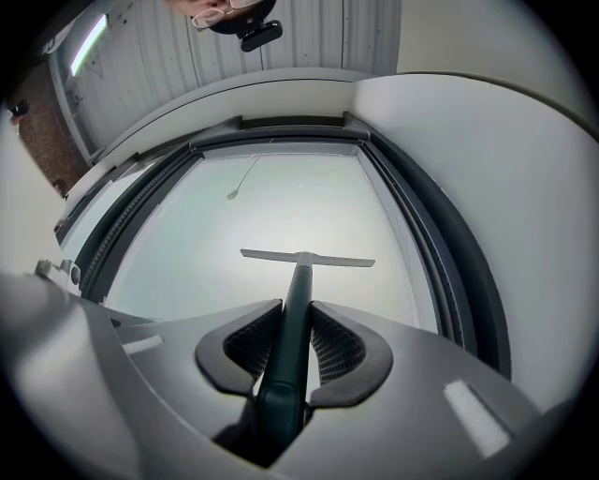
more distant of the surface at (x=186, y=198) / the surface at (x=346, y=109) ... surface at (x=346, y=109)
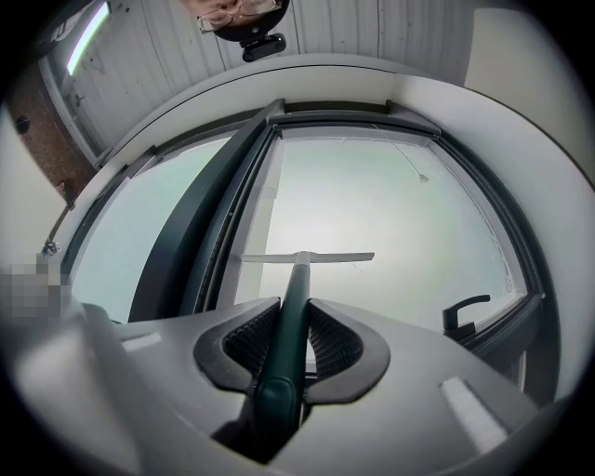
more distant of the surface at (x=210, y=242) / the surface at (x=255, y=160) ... surface at (x=255, y=160)
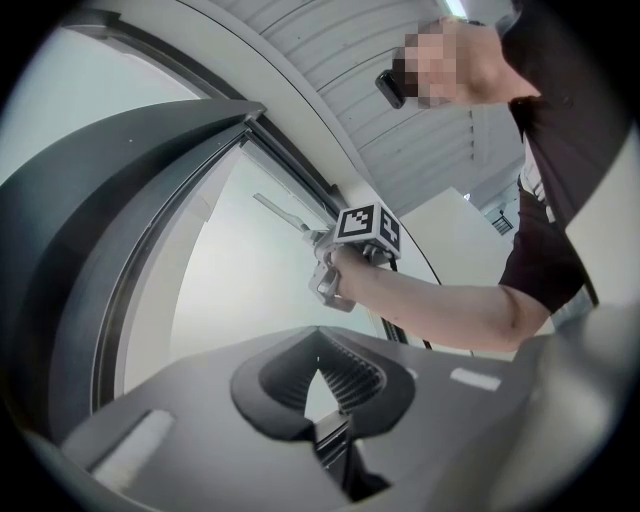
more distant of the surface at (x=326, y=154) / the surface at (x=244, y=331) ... surface at (x=326, y=154)
